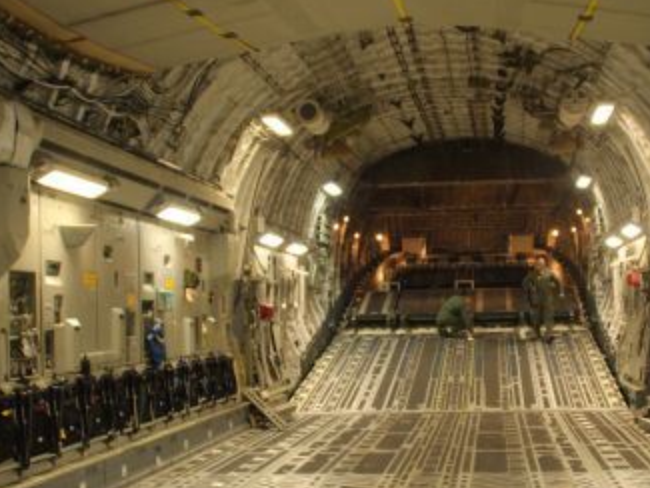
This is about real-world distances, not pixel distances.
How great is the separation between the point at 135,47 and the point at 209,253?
254 inches

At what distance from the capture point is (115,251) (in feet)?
36.5

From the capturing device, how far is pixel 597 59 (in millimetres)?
12007

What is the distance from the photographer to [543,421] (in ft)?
44.5

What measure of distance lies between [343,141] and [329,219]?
431 cm

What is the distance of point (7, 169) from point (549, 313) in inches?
525

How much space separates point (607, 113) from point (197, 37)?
770cm

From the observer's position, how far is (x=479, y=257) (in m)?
28.5

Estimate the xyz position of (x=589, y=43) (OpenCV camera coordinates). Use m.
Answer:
(3.76, -2.87, 11.76)

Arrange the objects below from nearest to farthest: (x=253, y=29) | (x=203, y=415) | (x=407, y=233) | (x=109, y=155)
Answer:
(x=253, y=29) → (x=109, y=155) → (x=203, y=415) → (x=407, y=233)

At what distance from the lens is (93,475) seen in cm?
925

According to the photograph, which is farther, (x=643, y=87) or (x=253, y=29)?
(x=643, y=87)

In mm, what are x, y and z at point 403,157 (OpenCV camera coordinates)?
(2134, -2365, 22927)

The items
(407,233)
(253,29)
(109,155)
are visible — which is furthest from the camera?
(407,233)

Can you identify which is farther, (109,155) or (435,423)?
(435,423)

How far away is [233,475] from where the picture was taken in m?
10.3

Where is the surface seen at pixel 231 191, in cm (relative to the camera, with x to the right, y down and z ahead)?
(-158, -90, 1468)

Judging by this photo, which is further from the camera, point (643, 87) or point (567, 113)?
point (567, 113)

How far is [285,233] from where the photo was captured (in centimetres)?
1762

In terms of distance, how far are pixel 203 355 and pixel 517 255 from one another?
664 inches

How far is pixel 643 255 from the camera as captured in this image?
1477 centimetres

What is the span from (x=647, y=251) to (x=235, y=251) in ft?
23.0

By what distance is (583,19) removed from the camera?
24.6 ft
